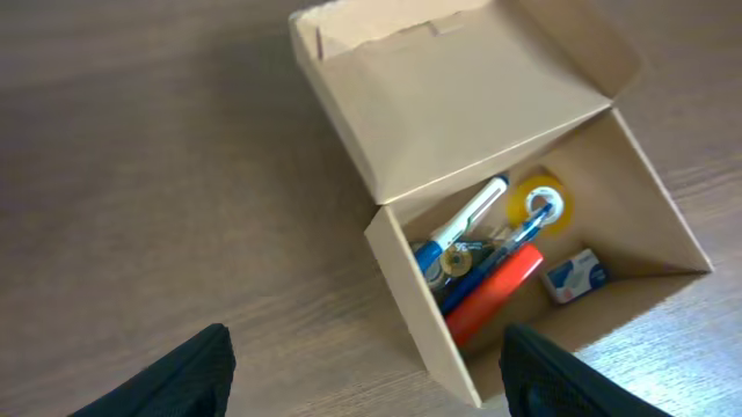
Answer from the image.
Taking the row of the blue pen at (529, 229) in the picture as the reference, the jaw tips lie below it.
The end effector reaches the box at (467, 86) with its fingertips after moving 71 mm to the right, 32 mm up and 219 mm forward.
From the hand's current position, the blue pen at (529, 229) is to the right.
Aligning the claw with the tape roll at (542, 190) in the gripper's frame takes 156 mm to the right and 63 mm down.
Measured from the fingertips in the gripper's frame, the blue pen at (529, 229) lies 136 mm to the right, 86 mm down and 212 mm forward.
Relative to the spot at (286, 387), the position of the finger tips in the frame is higher.
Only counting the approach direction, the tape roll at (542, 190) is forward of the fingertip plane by 245 mm.
